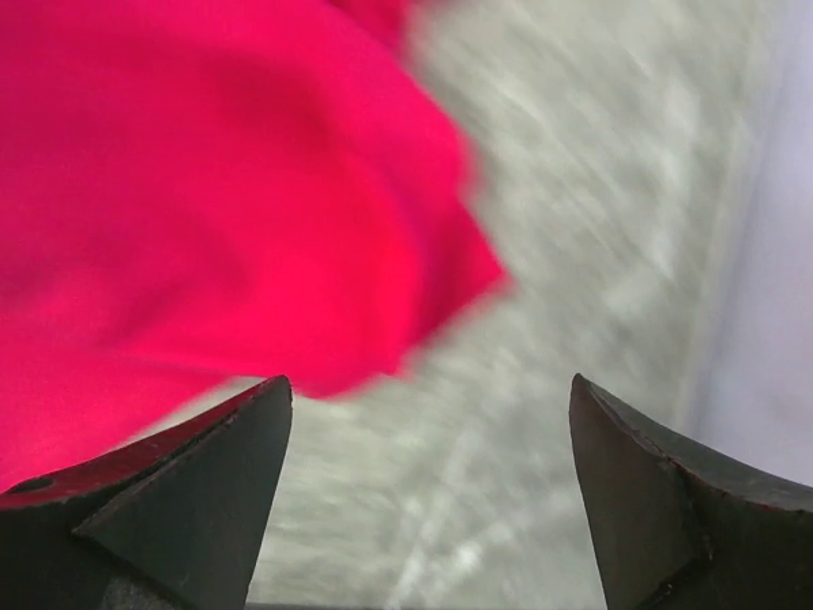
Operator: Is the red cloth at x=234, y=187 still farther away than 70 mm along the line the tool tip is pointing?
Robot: Yes.
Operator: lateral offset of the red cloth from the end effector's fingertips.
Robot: Left 94 mm.
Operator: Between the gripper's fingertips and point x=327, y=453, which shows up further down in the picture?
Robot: Point x=327, y=453.
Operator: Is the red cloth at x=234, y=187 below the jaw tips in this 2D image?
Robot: No.
